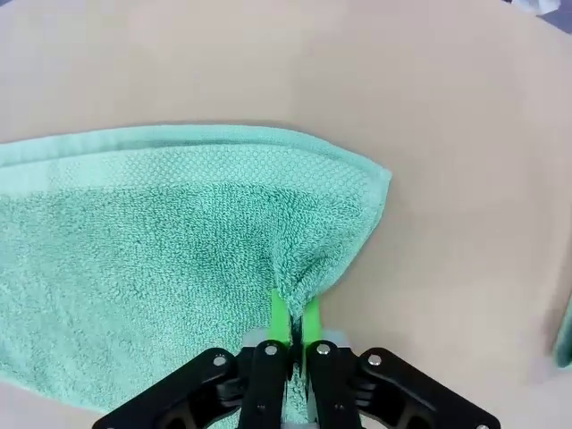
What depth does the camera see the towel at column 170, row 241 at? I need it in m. 0.142 metres
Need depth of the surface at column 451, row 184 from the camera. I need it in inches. 6.0 inches
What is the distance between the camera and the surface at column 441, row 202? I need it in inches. 6.1 inches
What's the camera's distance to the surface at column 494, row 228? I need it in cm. 15.8 centimetres
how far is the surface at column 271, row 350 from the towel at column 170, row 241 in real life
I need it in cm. 7.2 centimetres
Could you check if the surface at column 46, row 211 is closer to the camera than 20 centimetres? yes
